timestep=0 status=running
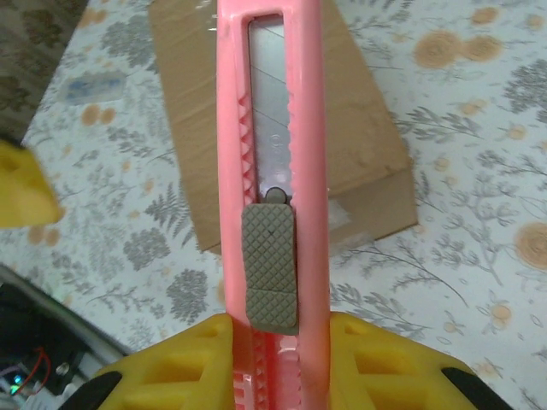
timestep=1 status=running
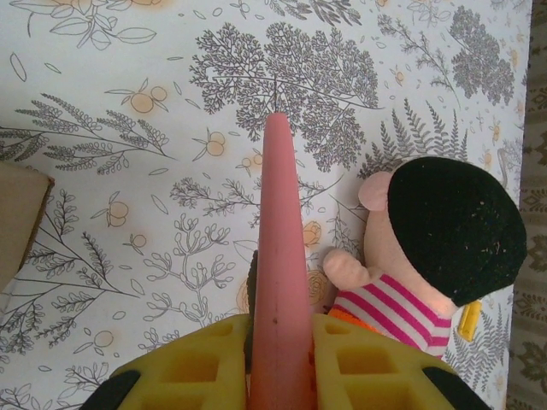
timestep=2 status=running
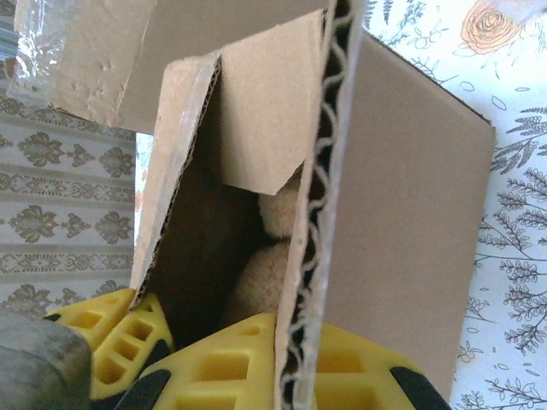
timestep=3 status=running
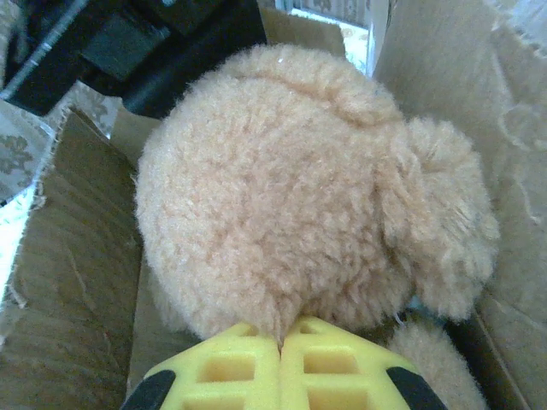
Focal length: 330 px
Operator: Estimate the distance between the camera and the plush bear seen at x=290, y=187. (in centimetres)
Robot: 7.8
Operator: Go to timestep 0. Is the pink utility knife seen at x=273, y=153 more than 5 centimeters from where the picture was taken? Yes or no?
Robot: yes
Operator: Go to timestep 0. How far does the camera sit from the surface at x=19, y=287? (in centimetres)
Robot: 49.5
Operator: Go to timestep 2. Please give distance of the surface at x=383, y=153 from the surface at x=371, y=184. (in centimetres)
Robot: 1.4
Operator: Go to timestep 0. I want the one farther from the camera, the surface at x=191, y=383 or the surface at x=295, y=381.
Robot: surface at x=295, y=381
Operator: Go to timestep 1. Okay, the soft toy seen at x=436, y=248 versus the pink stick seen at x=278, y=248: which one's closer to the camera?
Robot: pink stick
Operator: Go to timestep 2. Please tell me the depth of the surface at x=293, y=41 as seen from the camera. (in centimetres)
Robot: 11.3
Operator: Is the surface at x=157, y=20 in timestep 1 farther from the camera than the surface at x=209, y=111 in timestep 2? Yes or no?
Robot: yes
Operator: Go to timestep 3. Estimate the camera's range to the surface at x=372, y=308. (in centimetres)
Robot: 8.4
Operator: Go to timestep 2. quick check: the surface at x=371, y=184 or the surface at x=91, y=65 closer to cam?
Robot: surface at x=371, y=184
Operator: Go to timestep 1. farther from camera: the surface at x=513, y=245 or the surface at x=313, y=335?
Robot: surface at x=513, y=245
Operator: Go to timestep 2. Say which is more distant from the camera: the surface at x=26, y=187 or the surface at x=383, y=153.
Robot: surface at x=26, y=187
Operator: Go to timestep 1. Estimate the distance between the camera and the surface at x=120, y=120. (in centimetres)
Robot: 17.9
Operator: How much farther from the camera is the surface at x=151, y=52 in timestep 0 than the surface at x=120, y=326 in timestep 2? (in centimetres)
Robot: 37.9
